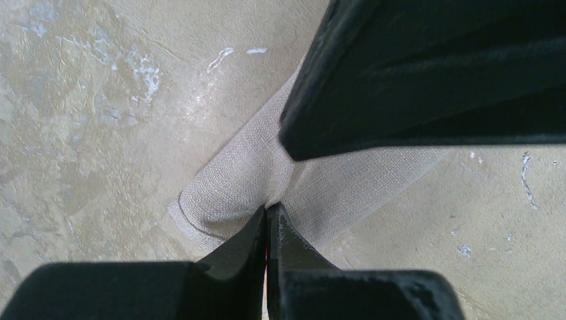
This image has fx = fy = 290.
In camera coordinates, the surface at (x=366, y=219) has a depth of 0.16m.
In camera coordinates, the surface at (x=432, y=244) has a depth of 0.16m.
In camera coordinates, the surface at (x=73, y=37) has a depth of 0.14m.
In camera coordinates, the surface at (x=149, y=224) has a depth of 0.17m.
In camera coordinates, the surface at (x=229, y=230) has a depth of 0.16m.
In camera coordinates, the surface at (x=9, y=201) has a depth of 0.18m.
